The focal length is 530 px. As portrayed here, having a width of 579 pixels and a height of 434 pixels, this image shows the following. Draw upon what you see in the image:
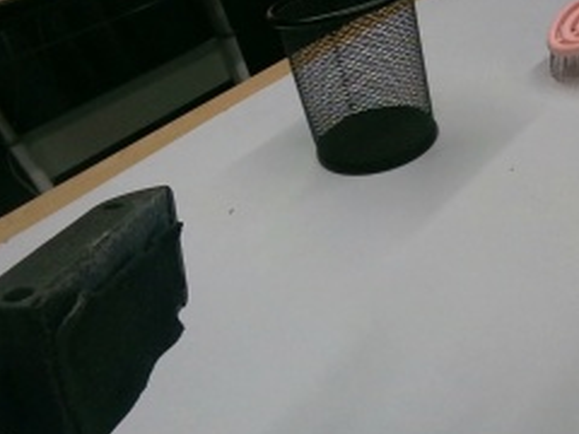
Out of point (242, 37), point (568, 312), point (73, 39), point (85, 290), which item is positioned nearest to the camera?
point (85, 290)

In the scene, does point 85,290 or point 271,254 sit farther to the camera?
point 271,254

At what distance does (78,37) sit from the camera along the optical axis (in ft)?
5.802

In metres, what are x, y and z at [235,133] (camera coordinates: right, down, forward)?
(-0.043, -0.068, 0.448)

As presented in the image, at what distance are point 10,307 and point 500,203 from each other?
0.785ft

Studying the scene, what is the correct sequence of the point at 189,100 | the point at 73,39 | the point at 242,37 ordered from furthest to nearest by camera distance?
the point at 242,37
the point at 189,100
the point at 73,39

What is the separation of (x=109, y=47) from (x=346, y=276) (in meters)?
1.775

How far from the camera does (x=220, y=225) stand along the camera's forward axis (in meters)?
0.333

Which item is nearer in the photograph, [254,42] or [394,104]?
[394,104]

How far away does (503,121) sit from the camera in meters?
0.330

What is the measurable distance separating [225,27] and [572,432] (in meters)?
1.922

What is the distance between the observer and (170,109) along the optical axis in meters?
1.937

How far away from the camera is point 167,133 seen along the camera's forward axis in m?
0.542

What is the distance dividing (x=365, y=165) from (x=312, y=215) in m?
0.048

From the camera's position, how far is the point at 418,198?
0.290m

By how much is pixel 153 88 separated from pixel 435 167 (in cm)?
171.0

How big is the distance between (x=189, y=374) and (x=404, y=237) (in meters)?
0.121

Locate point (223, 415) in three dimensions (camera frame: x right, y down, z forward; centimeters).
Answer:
(-2.5, 7.9, 21.1)

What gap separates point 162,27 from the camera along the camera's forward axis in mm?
1901

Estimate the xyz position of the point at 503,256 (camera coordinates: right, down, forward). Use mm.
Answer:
(99, 18, 230)

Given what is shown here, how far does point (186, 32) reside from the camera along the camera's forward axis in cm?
194.9

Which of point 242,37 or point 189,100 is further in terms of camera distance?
point 242,37

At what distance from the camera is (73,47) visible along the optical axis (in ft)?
5.794
